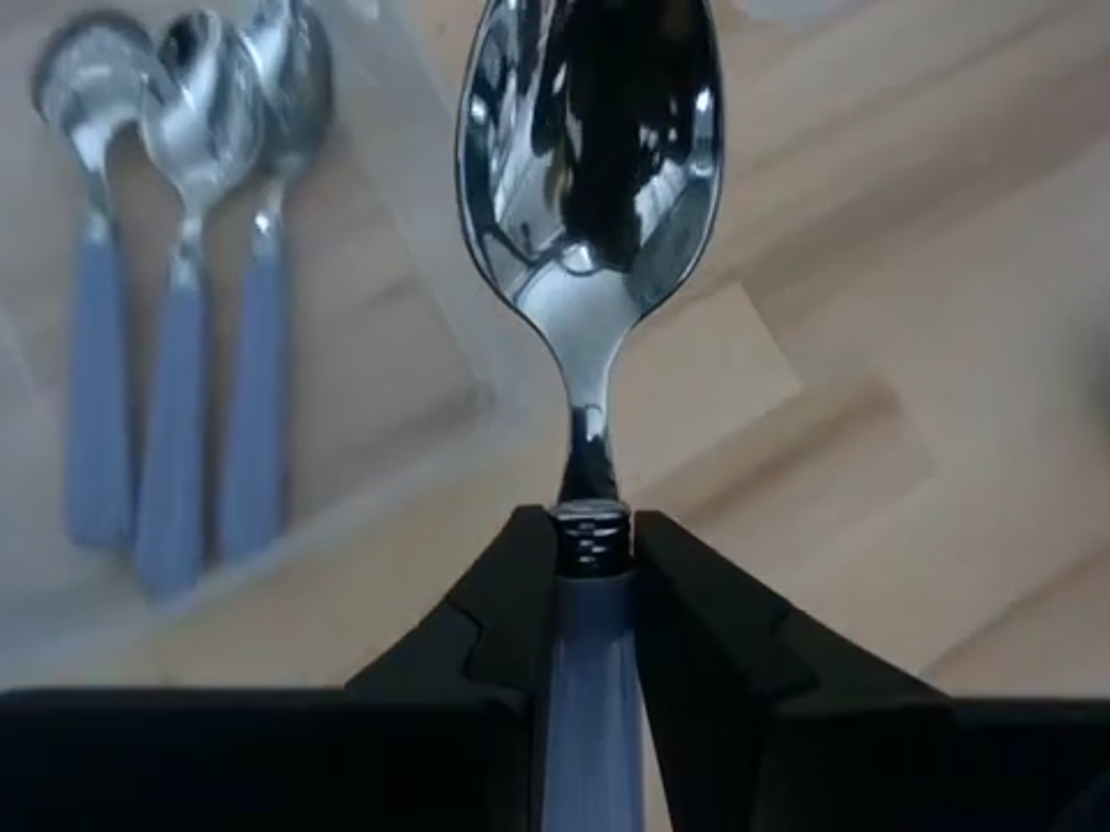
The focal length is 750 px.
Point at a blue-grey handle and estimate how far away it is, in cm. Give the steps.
Location: (100, 440)
Opposite edges: (98, 232), (98, 546)
Span in the image = 546 - 232 = 314 px
Physical span: about 8.8 cm
Depth = focal length * physical span / span in the image = 750 * 8.8 / 314 = 21.0 cm
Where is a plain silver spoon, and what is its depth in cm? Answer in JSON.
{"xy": [588, 114], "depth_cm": 10.7}
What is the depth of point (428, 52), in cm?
24.2
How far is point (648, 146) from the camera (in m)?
0.11
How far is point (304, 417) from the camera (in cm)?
21.8
